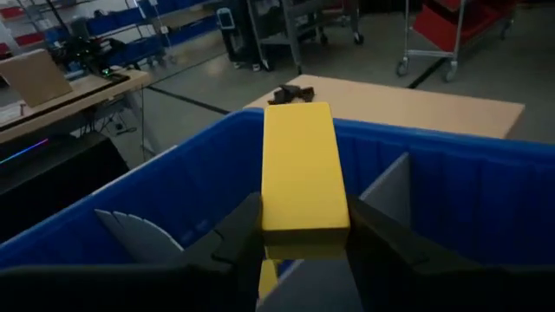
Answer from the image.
(1) How much does the yellow block measure along its longest side?
1) 6.4 cm 2) 11.6 cm
Solution: 1
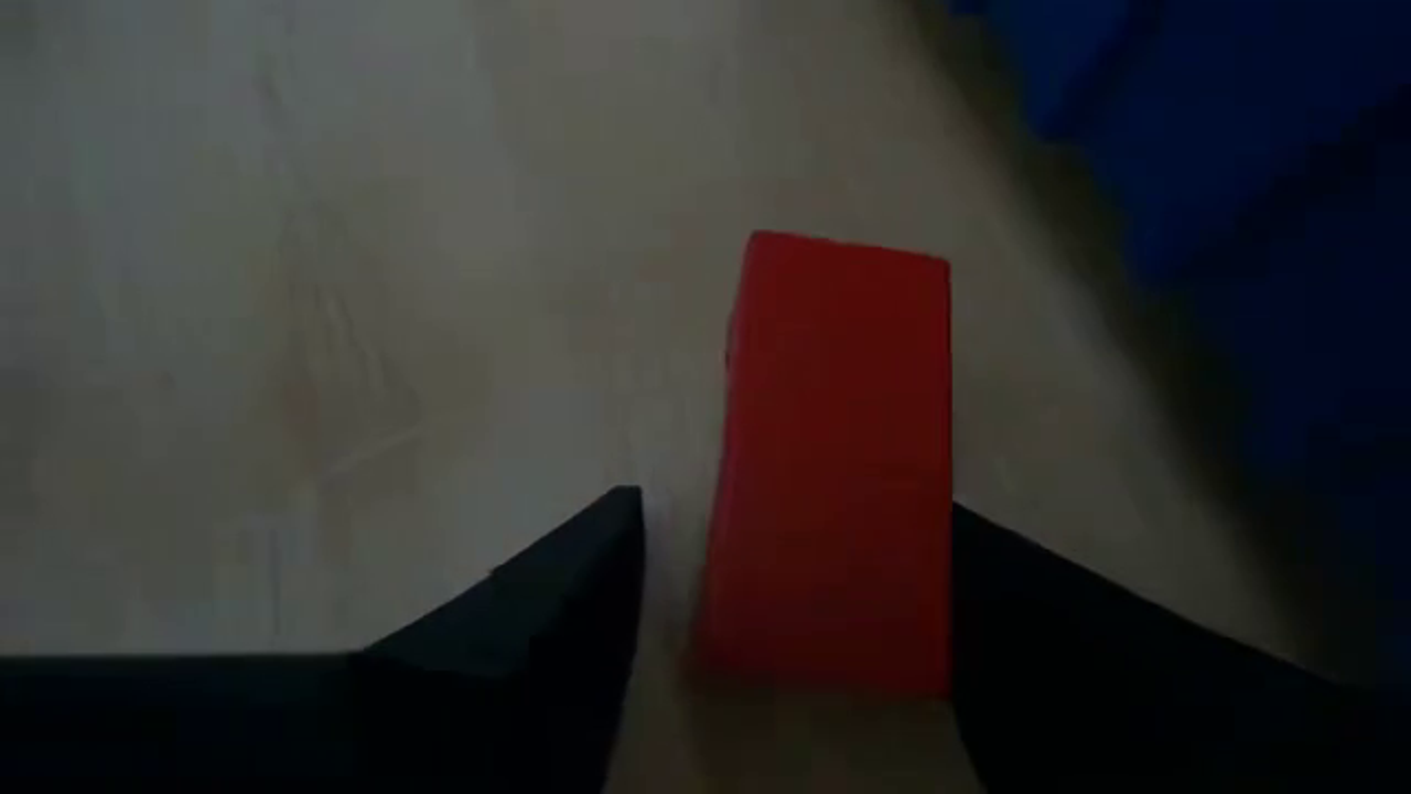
(2) How much does the red block measure along its longest side?
1) 6.0 cm 2) 9.4 cm
Solution: 1
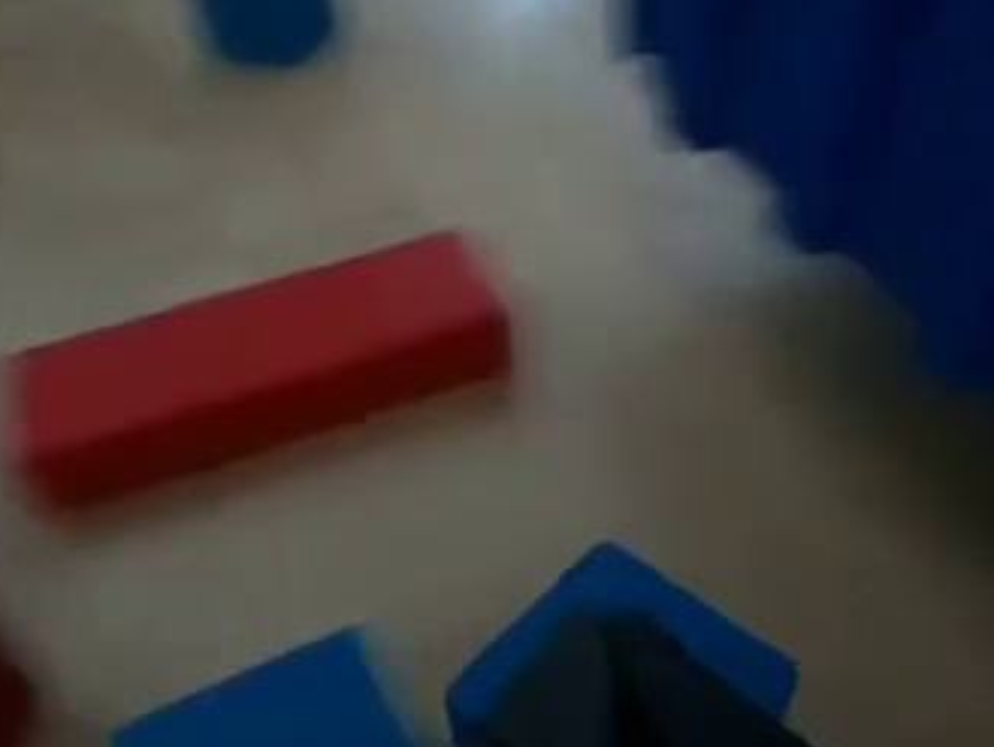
(3) How much does the long red block measure along its longest side?
1) 16.1 cm 2) 8.3 cm
Solution: 2
